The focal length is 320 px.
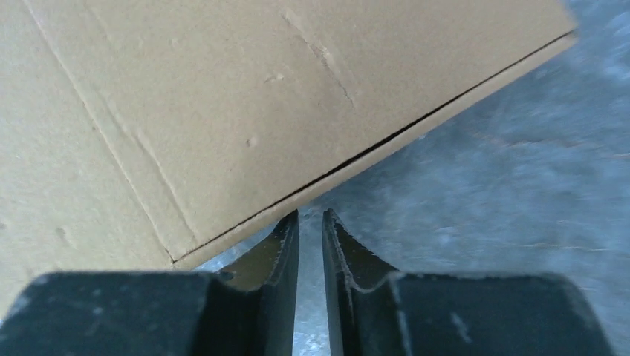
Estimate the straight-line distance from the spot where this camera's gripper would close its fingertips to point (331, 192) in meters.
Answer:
0.052

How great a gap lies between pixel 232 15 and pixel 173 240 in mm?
97

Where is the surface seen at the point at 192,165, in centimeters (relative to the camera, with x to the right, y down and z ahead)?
(-5.0, -0.6, 13.4)

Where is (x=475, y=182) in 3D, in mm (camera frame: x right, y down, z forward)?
(95, 2, 188)

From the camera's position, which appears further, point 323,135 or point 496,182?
point 496,182

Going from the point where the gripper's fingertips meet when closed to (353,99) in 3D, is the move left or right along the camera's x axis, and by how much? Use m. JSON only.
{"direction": "right", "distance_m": 0.018}

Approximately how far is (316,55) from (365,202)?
96 millimetres

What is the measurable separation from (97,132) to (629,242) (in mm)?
276

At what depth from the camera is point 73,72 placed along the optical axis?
0.441ft

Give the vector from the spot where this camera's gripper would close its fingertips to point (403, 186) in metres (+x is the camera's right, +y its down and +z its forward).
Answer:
(0.056, -0.012, 0.044)

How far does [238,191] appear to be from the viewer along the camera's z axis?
0.134 metres

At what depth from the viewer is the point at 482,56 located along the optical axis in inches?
5.28

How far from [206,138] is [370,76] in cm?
7.3

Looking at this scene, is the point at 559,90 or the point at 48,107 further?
the point at 559,90

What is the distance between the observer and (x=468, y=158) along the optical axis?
18.9 cm

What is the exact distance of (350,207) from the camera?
19.7 cm

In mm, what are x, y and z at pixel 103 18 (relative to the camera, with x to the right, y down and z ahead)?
(-88, -67, 133)

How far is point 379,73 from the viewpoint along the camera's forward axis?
0.133m

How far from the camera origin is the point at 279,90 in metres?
0.133

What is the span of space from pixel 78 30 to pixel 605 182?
27.5 cm

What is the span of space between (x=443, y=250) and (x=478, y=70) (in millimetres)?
105

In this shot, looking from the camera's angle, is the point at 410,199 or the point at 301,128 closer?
the point at 301,128

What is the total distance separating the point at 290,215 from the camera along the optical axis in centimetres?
13.4

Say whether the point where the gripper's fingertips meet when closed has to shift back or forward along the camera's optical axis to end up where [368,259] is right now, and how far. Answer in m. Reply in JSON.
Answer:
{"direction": "back", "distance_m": 0.061}

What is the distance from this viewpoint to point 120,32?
0.438 ft
